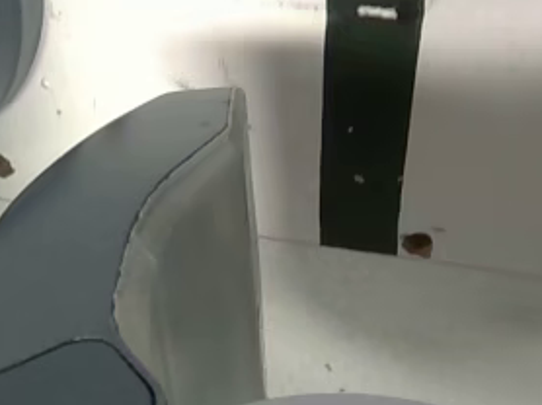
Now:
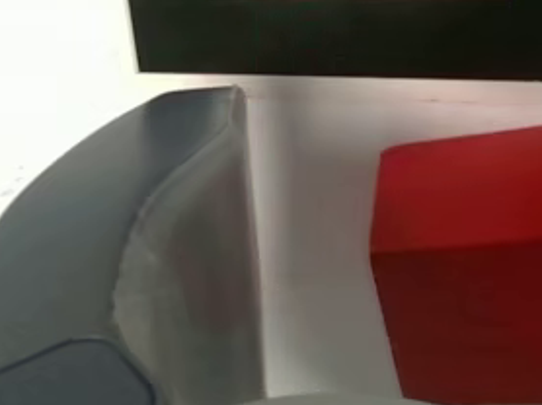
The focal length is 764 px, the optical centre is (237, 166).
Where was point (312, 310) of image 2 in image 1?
out of view
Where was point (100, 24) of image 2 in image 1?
out of view
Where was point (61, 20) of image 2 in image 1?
out of view
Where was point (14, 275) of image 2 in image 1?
on the gripper
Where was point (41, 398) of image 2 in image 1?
on the gripper
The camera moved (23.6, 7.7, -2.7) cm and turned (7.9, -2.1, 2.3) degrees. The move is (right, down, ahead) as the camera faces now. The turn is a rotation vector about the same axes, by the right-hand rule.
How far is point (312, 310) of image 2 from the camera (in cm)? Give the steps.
Match in image 1: out of view, so can't triangulate
Depth by eye ~ 20.1 cm
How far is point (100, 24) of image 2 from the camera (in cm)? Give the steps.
Match in image 1: out of view, so can't triangulate
Depth by eye ~ 17.3 cm
